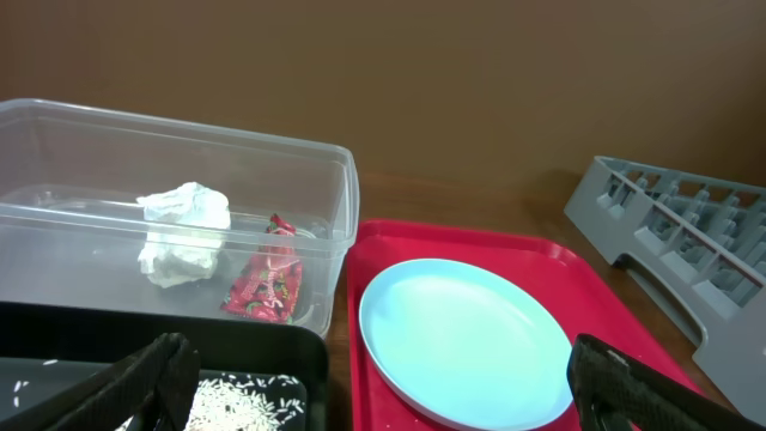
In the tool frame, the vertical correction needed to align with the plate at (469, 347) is 178 millimeters down.
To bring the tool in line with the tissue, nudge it left.
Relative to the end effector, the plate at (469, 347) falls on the right.
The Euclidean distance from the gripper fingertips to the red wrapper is 248 millimeters.
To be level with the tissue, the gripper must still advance 200 millimeters.
